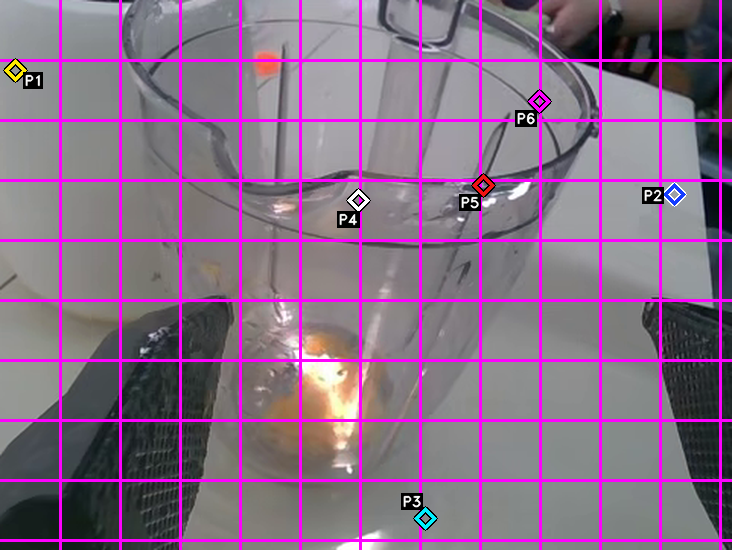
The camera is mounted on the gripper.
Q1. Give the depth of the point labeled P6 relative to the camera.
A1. The point labeled P6 sits about 186mm away.

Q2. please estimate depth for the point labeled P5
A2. Somewhere near 121mm.

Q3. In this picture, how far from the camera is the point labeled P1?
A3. It's roughly 221mm from the lens.

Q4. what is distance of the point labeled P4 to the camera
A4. Around 119mm.

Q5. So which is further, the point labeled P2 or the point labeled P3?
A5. It's the point labeled P2.

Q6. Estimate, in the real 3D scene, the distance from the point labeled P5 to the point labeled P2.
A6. Roughly 443mm.

